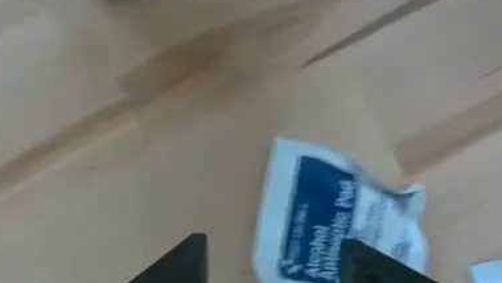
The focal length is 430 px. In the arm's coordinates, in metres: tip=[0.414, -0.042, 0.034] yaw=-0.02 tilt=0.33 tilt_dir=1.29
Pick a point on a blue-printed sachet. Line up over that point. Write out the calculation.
Blue-printed sachet: pixel (325, 225)
Going straight down, the gripper lands at: (267, 243)
Gap right in the image ≈ 0.017 m
Gap up in the image ≈ 0.005 m
Image right, in the arm's axes = (cos(yaw), sin(yaw)) = (cos(-0.02), sin(-0.02)) = (1.000, -0.020)
Image up, in the arm's axes = (-sin(yaw), cos(yaw)) = (0.020, 1.000)
Move = gap right · image right + gap up · image up = 0.017 · (1.000, -0.020) + 0.005 · (0.020, 1.000) = (0.017, 0.005) m
New position = tip + move = (0.414, -0.042) + (0.017, 0.005) = (0.431, -0.037) m
Length of the move = √(0.017² + 0.005²) = 0.018 m
Lined up to begin with (within 0.02 m)? 0.018 < 0.02, so yes
